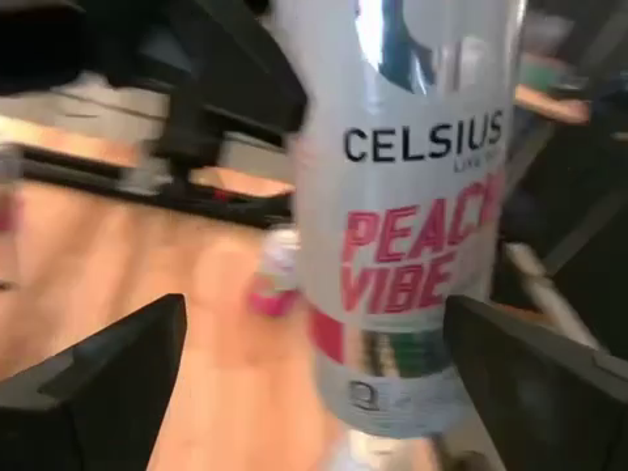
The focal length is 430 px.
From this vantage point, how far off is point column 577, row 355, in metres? roughly 0.076 m
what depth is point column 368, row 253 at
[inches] roughly 4.3 in
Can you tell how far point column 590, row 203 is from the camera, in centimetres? roughly 244.5 cm
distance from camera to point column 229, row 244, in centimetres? roughly 68.2 cm
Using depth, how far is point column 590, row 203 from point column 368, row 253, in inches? roughly 109.5 in
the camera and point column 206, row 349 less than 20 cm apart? nope
